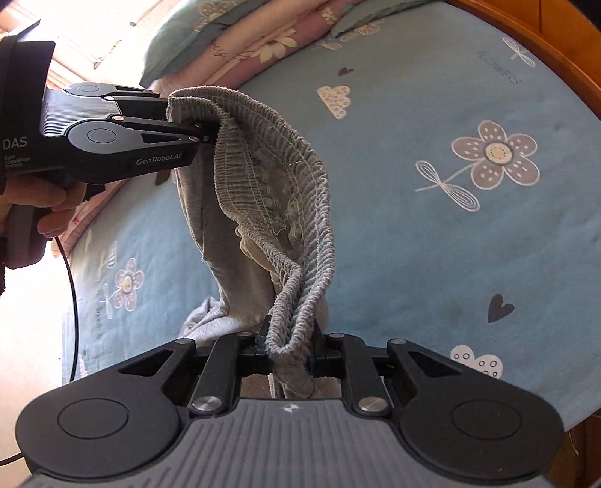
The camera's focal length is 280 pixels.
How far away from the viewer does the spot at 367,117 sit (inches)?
The spot at 367,117 sits about 19.5in away.
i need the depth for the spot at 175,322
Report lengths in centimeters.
The spot at 175,322 sits about 57.6cm away.
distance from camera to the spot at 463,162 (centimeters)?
I'd say 37.6cm.
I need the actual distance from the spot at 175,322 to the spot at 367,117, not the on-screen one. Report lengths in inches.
~23.4in
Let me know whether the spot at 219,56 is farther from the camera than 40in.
Nope
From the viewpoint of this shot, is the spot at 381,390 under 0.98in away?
Nope
